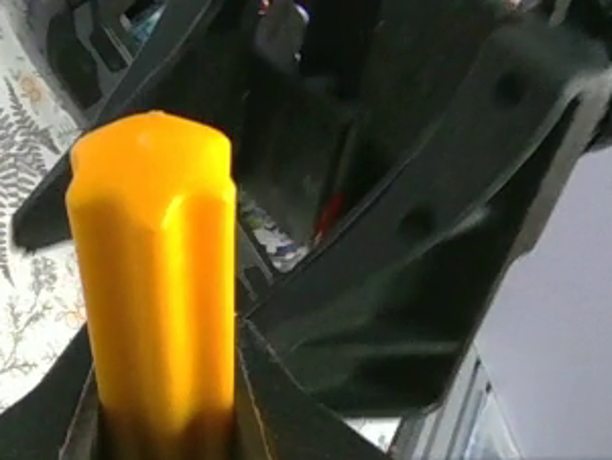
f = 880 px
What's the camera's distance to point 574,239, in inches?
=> Roughly 33.5 inches
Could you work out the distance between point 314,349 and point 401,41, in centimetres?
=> Roughly 7.7 centimetres
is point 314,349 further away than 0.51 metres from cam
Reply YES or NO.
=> NO
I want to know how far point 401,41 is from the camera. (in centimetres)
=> Roughly 21.5 centimetres
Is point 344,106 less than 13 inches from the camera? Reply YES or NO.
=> YES
